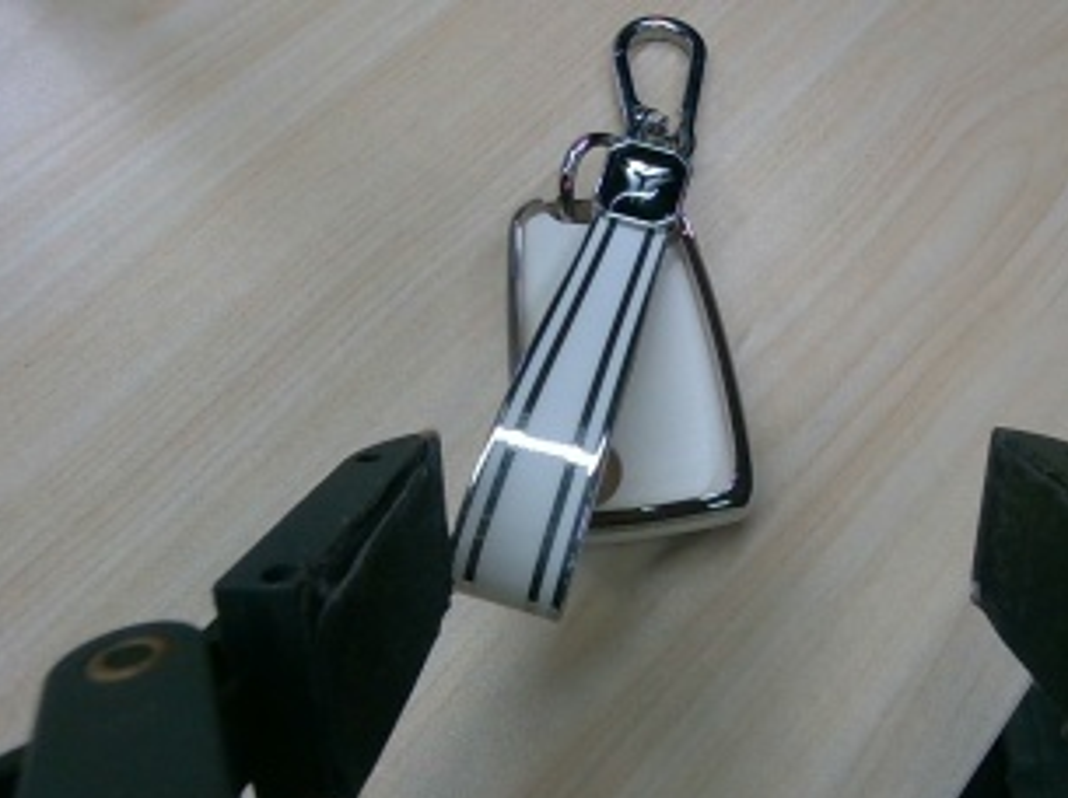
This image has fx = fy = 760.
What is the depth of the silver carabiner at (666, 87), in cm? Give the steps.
Real span ≈ 1.8 cm
Edge pixels: (617, 81), (697, 91)
Span in the image = √((697 - 617)² + (91 - 81)²) = 81 px
Distance from the camera = focal length · real span / span in the image = 760 · 1.8 / 81 = 16.9 cm
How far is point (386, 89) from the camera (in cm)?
17.2
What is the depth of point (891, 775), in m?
0.125
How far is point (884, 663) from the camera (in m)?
0.131
